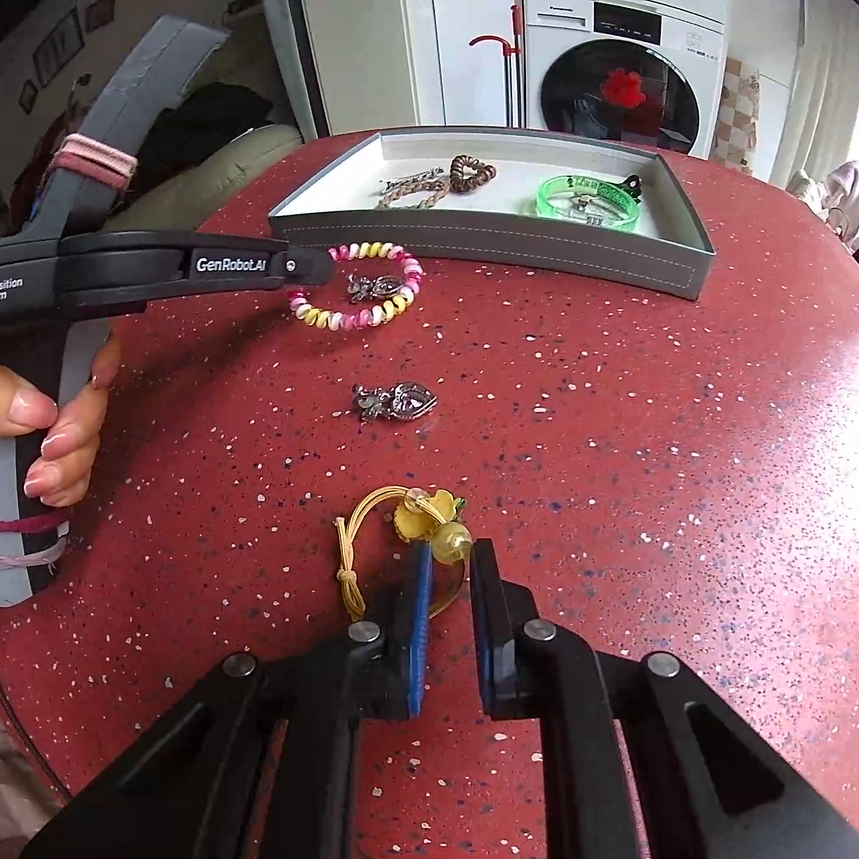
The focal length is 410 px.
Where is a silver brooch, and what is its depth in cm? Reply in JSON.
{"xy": [408, 401], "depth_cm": 17.1}
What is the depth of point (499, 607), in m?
0.08
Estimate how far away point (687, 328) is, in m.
0.19
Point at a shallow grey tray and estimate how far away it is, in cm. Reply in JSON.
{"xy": [492, 224], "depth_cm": 20.3}
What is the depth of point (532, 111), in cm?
88.3
